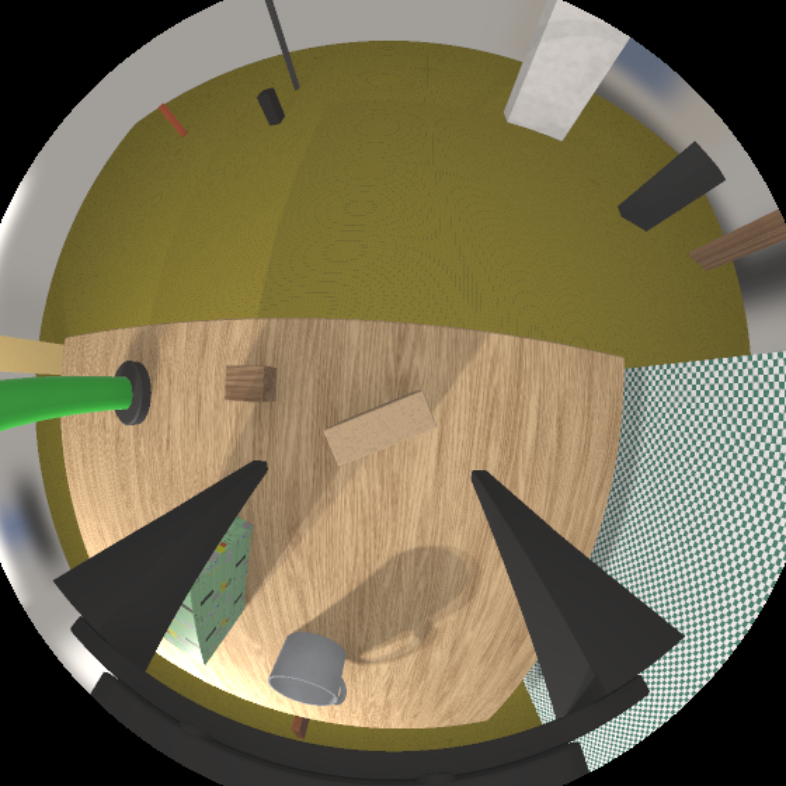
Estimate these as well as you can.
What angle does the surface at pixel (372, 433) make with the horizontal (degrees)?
0
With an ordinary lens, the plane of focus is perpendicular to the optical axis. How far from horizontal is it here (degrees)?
0
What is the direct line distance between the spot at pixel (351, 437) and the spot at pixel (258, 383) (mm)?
104
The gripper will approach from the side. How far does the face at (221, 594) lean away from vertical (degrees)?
0
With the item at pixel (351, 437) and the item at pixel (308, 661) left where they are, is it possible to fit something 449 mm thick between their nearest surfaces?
no
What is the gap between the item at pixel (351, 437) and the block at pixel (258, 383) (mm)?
69
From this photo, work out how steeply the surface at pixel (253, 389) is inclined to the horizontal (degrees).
1
